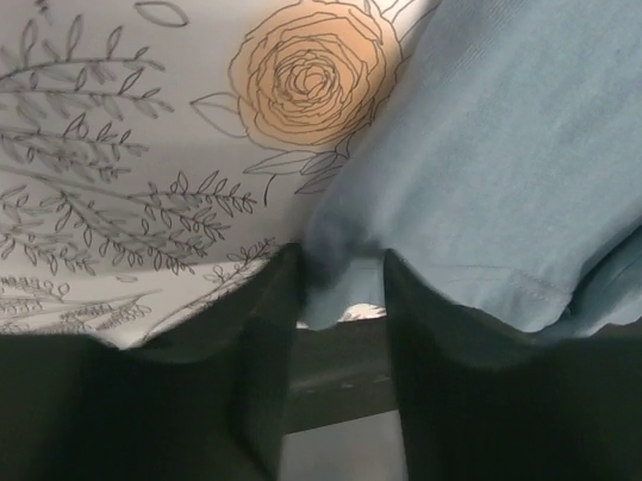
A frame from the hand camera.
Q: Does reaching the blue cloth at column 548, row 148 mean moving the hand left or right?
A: right
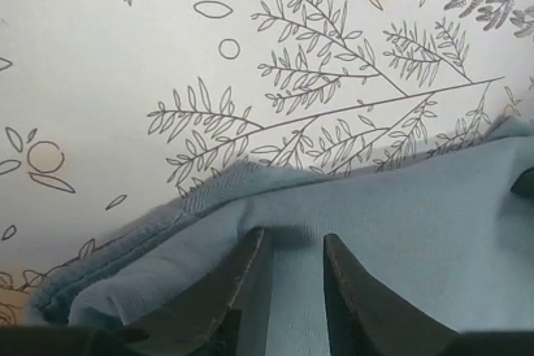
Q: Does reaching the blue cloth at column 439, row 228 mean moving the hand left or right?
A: right
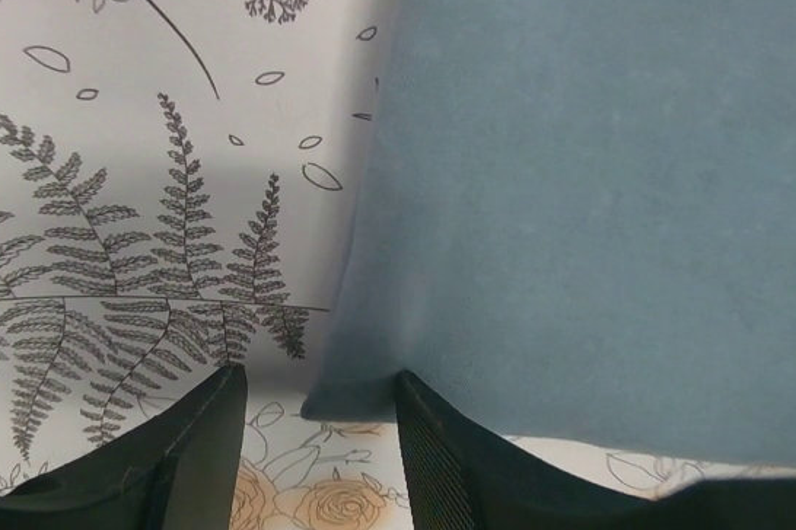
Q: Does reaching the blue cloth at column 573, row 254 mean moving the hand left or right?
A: right
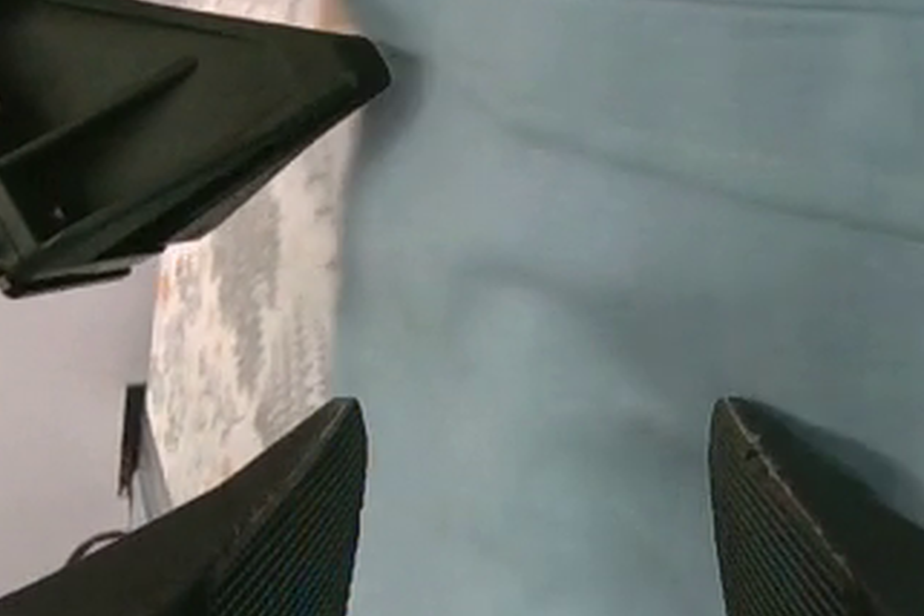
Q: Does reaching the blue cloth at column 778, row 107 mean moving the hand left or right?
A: right
